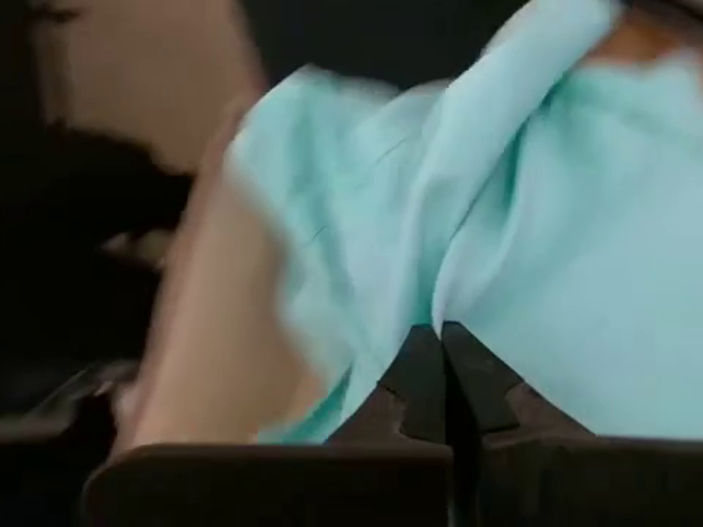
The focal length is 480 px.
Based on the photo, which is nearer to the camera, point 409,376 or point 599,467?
point 599,467

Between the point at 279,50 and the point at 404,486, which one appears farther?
the point at 279,50

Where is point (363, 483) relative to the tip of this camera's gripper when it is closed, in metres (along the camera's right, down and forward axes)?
(-0.016, -0.003, -0.074)

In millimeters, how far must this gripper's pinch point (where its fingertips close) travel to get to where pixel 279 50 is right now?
411

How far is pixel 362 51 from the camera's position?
434 mm

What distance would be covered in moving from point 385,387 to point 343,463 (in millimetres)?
39

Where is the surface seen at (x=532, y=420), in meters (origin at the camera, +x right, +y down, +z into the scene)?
(0.024, 0.021, 0.062)

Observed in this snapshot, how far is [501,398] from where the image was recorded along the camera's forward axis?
68 millimetres

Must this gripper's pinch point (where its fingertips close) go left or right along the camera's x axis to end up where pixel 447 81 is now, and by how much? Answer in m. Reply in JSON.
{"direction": "right", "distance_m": 0.068}

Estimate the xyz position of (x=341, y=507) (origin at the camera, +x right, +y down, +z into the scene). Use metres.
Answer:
(-0.001, 0.018, 0.035)

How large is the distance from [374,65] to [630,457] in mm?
443

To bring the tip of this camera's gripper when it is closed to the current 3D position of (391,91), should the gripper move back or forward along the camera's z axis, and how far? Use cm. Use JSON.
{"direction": "forward", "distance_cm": 31.7}

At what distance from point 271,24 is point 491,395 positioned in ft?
1.512

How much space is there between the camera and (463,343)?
9.0cm

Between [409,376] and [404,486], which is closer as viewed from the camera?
[404,486]

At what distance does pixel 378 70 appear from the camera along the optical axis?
43.0cm

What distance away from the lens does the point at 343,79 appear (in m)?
0.436

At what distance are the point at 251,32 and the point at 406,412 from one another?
1.529ft

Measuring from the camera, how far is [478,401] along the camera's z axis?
0.224 feet

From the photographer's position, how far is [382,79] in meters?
0.428

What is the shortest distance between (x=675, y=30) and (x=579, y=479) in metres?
0.451

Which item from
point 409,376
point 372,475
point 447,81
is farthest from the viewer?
point 447,81

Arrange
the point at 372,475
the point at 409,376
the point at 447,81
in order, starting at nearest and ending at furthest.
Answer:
the point at 372,475 < the point at 409,376 < the point at 447,81

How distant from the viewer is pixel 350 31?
437 mm

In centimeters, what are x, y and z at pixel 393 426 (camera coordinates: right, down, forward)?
(0.6, 2.1, 6.1)

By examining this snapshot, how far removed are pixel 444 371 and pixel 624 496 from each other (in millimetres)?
50

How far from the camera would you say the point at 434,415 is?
6.4cm
